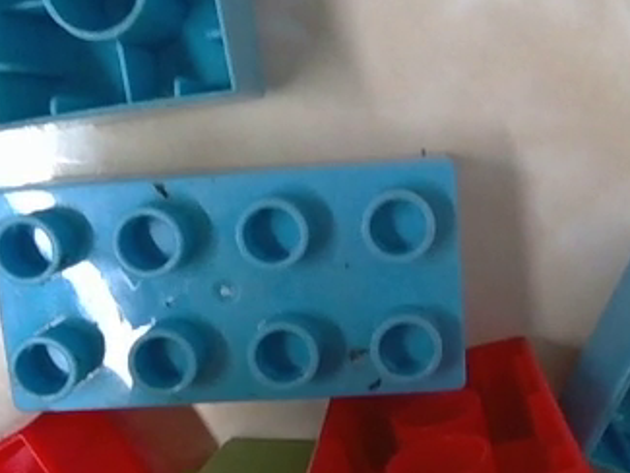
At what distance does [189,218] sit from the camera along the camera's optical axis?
10.3cm

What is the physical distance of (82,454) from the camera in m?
0.114

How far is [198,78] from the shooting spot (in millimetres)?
113

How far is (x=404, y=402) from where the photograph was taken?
10.7 cm

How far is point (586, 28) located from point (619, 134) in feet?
0.055

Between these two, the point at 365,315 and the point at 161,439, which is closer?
the point at 365,315

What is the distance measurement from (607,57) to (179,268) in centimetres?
7.0

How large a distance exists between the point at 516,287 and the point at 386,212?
0.031 meters

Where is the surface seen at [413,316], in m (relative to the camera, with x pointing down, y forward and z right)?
(0.010, 0.099, 0.013)

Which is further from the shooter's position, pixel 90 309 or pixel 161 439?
pixel 161 439

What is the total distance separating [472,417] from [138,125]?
0.067 metres

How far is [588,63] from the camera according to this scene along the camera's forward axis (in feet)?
0.366

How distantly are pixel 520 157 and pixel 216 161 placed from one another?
1.86 inches

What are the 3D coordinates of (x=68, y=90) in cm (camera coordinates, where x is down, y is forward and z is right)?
(-2.1, 11.1, -3.4)

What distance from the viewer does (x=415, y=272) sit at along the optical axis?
0.330 feet

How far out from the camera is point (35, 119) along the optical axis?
0.100m

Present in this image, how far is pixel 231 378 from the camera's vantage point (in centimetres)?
10.5

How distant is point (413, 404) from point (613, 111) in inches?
2.10

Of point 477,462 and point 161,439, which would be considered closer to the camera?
point 477,462

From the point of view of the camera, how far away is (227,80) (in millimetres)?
112

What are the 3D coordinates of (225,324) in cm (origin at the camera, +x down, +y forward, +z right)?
(1.2, 10.5, -1.2)
